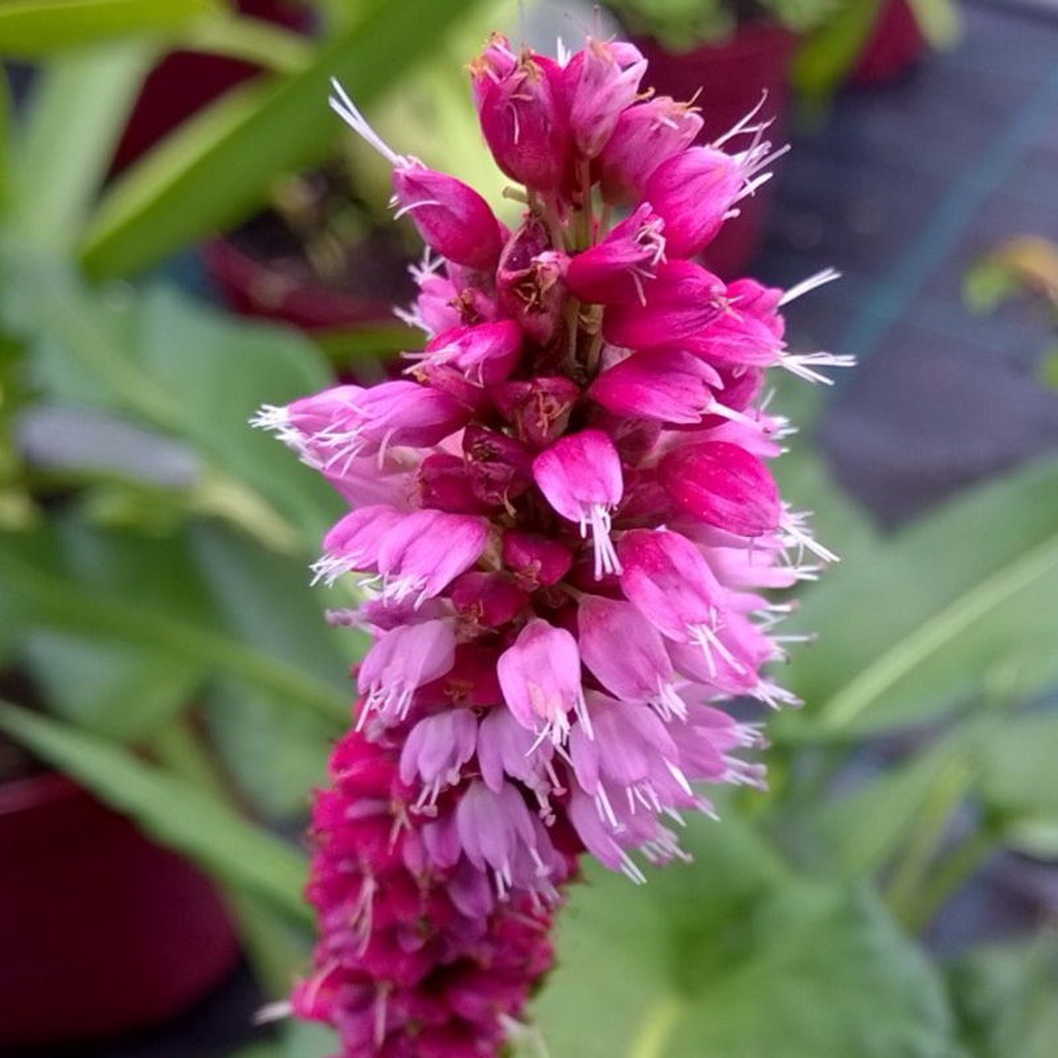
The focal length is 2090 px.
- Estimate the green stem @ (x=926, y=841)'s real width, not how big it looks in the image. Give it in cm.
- 0.4 cm.
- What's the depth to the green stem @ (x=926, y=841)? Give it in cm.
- 27.0 cm.
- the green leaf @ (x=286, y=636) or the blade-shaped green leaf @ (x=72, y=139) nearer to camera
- The green leaf.
